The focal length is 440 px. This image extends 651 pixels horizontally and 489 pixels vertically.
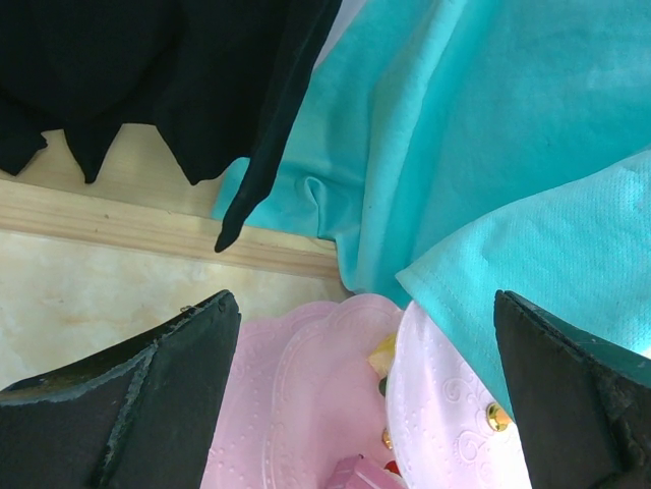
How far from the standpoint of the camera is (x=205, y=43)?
10.34 inches

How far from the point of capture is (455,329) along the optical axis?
20.1cm

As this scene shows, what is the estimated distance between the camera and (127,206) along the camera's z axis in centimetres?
35.9

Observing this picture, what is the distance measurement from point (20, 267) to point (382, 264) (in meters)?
0.29

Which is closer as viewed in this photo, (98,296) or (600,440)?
(600,440)

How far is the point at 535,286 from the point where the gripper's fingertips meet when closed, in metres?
0.09

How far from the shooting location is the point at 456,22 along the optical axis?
310mm

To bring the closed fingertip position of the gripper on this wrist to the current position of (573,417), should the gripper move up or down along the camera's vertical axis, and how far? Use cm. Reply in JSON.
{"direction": "down", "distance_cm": 1.7}

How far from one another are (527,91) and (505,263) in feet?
0.39

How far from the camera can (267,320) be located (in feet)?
1.33

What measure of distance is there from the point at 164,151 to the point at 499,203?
0.33 m

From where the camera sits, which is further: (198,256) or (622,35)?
(198,256)

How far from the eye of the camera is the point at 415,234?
0.38 meters

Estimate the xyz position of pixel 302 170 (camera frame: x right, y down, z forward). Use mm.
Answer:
(-23, -79, 474)

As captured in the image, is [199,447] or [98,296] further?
[98,296]

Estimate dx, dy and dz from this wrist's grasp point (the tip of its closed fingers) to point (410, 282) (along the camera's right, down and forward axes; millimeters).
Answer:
(30, 0, 75)

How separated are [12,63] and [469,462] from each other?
15.05 inches

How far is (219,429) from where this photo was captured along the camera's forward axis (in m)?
0.36

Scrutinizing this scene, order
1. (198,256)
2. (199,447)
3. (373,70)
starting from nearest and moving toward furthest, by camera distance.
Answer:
(199,447)
(198,256)
(373,70)

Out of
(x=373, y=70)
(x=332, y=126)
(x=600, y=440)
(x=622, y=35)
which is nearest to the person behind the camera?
(x=600, y=440)

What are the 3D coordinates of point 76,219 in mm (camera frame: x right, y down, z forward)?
(-190, -19, 354)

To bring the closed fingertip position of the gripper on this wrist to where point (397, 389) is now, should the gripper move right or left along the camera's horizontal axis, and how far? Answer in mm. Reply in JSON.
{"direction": "right", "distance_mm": 19}

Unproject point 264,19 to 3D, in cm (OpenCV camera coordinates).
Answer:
(-3.3, -12.6, 24.8)

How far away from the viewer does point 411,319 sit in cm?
21.6

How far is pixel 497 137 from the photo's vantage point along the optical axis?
0.889 feet

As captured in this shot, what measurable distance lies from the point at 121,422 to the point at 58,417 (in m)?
0.02

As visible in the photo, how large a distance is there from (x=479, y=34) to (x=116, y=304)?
1.149 ft
